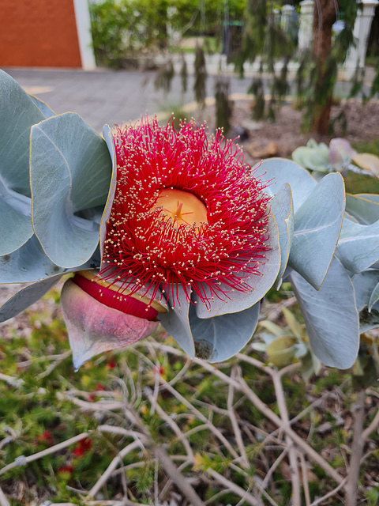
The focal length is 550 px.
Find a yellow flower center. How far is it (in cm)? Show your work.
Pixel: (181, 207)
Edges: (159, 195), (206, 220)
Apparent size = sqrt((206 - 159)^2 + (220 - 195)^2) = 53 px
True size: about 3.3 cm
Depth = focal length * true size / apparent size = 550 * 3.3 / 53 = 34.2 cm
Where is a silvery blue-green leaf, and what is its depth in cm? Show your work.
Pixel: (68, 186)
Edges: (68, 267), (69, 112)
Apparent size = sqrt((69 - 68)^2 + (267 - 112)^2) = 155 px
True size: about 8.0 cm
Depth = focal length * true size / apparent size = 550 * 8.0 / 155 = 28.4 cm
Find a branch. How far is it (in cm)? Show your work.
Pixel: (274, 418)
Edges: (195, 358), (342, 480)
Apparent size = sqrt((342 - 195)^2 + (480 - 358)^2) = 191 px
True size: about 20.1 cm
Depth = focal length * true size / apparent size = 550 * 20.1 / 191 = 57.9 cm
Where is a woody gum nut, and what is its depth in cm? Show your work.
Pixel: (98, 325)
Edges: (61, 311), (145, 337)
Apparent size = sqrt((145 - 61)^2 + (337 - 311)^2) = 88 px
True size: about 4.9 cm
Depth = focal length * true size / apparent size = 550 * 4.9 / 88 = 30.6 cm
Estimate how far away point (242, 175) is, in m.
0.335
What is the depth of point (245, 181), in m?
0.331
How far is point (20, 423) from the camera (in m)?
0.643
